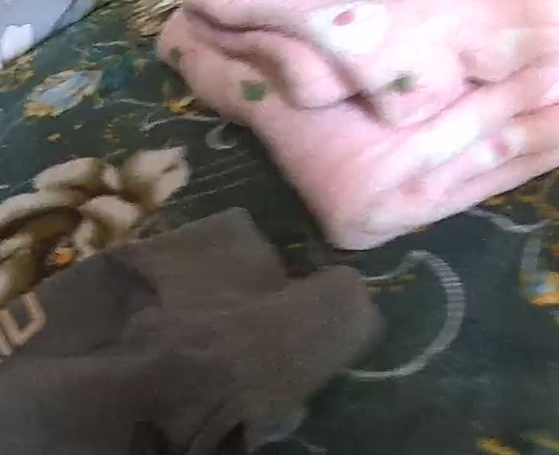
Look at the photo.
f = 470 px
Q: What's the distance from my viewpoint to the spot at <318, 56>? No need to be exact. Reply in plain English.
A: From where the picture was taken, the spot at <318, 56> is about 17 centimetres away.
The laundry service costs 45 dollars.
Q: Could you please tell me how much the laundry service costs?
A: The laundry service costs 45 dollars.
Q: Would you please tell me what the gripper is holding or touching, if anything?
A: No gripper is visible in the photo, so I can't see it holding or touching anything.
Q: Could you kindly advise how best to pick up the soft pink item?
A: Support it from underneath, keeping it folded.
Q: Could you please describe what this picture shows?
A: A folded pink fabric item with small green and red spots and a dark grey-brown garment lie on a dark green floral cloth.
